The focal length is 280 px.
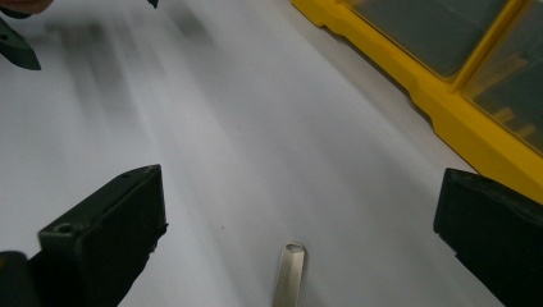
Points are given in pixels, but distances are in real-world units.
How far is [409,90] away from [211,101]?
148 millimetres

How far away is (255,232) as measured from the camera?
0.16 m

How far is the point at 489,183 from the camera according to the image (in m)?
0.08

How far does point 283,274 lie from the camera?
148 mm

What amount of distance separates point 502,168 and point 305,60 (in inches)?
6.27

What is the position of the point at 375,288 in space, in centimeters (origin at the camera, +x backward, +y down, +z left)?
(-14.5, 7.1, -5.5)

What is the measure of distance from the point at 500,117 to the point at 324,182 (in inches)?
4.32

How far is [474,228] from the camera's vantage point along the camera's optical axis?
0.07m

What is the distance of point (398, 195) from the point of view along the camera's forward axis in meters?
0.17

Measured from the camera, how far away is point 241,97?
0.22 metres

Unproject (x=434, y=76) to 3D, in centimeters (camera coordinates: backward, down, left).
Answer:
(-18.7, -5.2, -11.1)

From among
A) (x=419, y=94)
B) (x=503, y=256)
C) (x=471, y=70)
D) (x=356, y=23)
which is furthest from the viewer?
(x=356, y=23)

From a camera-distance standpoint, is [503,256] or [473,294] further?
[473,294]

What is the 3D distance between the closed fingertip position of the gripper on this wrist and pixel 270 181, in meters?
0.07

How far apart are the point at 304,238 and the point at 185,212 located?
7.4 cm

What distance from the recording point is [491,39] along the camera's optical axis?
146 millimetres

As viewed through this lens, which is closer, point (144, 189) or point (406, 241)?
point (144, 189)

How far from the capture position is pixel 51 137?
0.21m

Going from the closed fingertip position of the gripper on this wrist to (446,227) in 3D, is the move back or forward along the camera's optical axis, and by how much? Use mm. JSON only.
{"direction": "back", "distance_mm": 28}

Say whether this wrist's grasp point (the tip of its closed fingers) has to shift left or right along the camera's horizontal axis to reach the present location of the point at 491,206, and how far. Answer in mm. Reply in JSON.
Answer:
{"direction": "right", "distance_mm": 47}

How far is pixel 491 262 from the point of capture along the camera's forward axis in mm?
71

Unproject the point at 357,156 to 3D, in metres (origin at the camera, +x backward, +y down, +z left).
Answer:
(-0.187, 0.002, -0.059)

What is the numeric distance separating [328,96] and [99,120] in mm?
179

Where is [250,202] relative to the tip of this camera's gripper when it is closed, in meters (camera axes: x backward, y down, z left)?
(-0.061, 0.024, 0.022)

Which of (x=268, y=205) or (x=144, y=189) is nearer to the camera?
(x=144, y=189)

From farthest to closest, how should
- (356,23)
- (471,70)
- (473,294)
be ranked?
(356,23) → (471,70) → (473,294)

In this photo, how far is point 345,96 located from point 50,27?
11.92 inches
